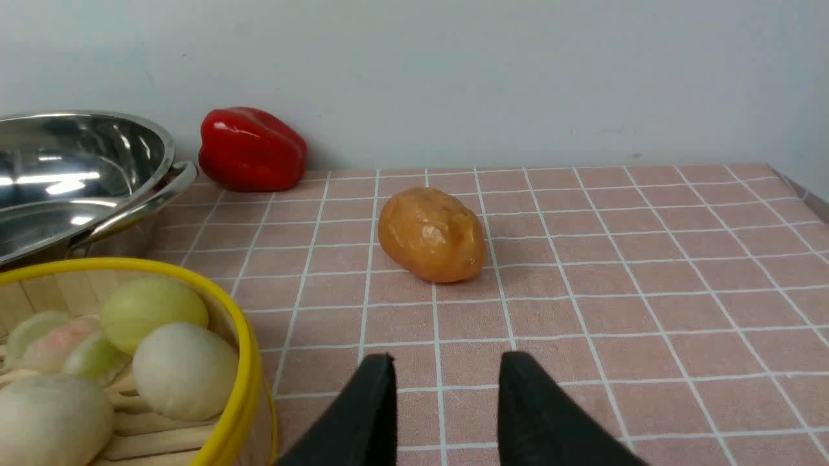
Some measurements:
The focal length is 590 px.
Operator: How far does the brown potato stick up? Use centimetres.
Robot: It's 5.9 cm tall.
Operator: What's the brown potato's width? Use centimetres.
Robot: The brown potato: about 8.5 cm.
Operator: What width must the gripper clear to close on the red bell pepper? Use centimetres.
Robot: Something like 9.2 cm.
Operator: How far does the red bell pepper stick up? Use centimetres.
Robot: Its top is 7.0 cm up.
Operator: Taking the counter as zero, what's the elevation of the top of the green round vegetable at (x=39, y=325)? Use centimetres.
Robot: Its top is 3.4 cm up.
